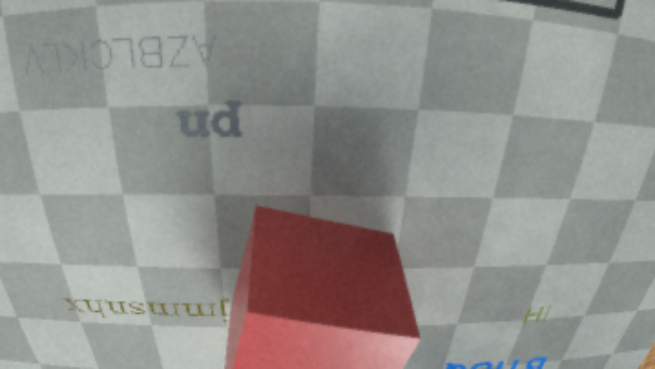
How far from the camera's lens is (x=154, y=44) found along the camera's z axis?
0.417 ft

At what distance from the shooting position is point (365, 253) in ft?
0.495

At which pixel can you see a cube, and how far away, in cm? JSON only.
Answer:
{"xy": [316, 322], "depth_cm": 12.2}

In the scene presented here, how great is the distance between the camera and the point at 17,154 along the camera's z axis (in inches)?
5.51

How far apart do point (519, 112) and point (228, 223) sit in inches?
3.64

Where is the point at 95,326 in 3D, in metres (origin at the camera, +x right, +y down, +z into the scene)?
(-0.087, 0.052, 0.179)

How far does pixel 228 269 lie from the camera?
0.168 meters

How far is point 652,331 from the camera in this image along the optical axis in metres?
0.205

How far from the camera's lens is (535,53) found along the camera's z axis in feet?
0.440

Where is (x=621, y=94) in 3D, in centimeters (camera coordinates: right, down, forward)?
(8.9, -2.8, 14.1)

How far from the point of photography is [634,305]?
0.193 m

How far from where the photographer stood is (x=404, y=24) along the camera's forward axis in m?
0.129
